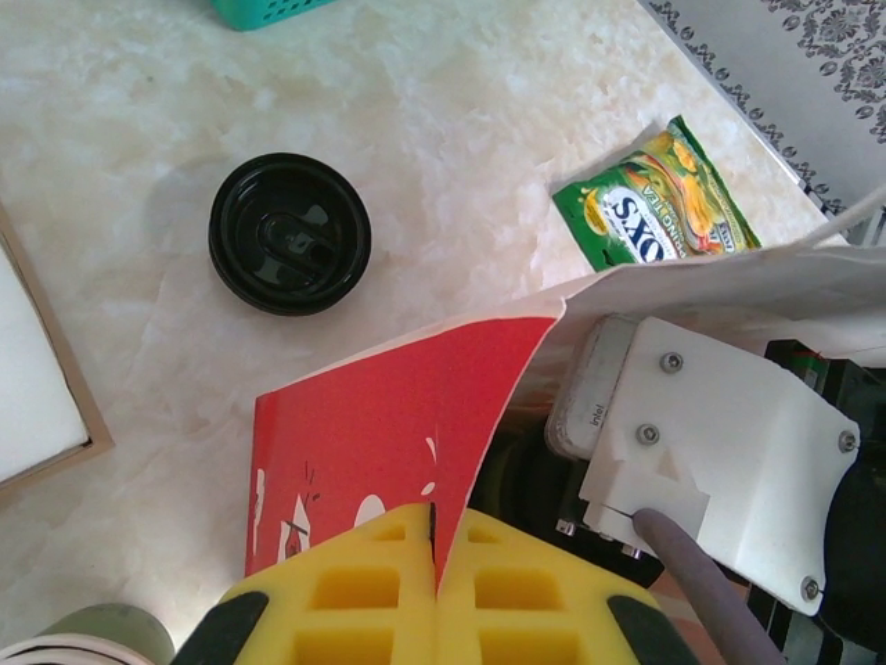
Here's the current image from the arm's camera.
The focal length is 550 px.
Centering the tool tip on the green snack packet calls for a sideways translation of 7 inches to the right.
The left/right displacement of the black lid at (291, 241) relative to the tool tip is 3 inches to the left.
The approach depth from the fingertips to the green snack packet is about 14 inches.
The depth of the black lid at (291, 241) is 13 inches.
